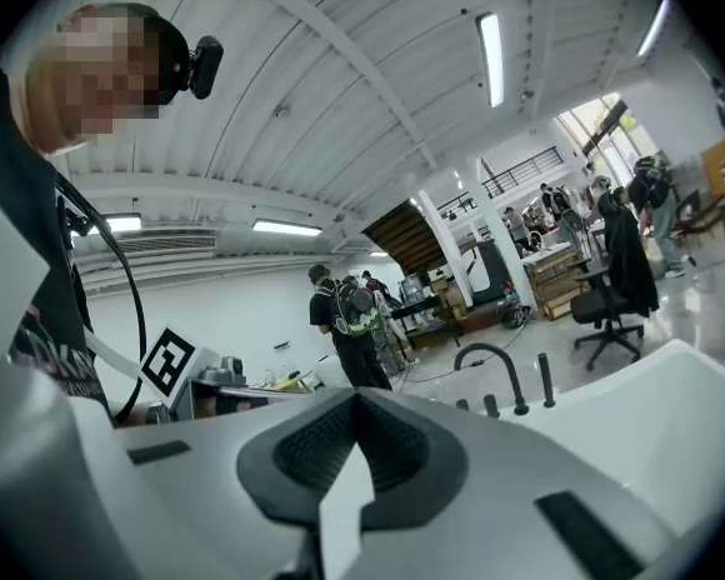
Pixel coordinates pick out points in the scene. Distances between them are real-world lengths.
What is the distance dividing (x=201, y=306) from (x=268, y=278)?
123.1cm

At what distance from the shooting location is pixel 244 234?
239.7 centimetres

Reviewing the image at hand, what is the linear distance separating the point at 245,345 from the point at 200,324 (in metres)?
0.720

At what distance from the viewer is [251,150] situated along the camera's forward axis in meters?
1.315

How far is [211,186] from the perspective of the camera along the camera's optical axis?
1.324 m

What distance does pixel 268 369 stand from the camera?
2.564 m

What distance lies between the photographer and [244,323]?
2.590 metres

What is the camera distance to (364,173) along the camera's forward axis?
2.329m

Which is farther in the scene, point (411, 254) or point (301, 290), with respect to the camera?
point (411, 254)

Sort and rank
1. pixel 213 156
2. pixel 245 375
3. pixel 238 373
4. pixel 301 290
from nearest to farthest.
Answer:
pixel 238 373, pixel 213 156, pixel 245 375, pixel 301 290

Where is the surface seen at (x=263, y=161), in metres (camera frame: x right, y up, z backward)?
(-0.943, 1.244, -1.495)

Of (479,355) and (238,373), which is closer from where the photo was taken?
(238,373)

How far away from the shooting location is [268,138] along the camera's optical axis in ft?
4.202

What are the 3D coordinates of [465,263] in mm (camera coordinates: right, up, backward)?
(1744, 460, -2983)

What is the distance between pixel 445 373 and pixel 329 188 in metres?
2.685

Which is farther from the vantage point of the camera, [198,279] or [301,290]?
[301,290]

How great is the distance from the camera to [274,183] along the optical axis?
182.7 centimetres

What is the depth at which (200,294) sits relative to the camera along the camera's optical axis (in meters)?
2.222

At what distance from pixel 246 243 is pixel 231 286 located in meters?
0.735

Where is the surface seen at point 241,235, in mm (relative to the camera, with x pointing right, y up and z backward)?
(-1735, 798, -2399)

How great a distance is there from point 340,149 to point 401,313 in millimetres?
2266

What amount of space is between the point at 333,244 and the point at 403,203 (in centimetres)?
162.5

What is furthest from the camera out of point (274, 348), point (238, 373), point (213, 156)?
point (274, 348)
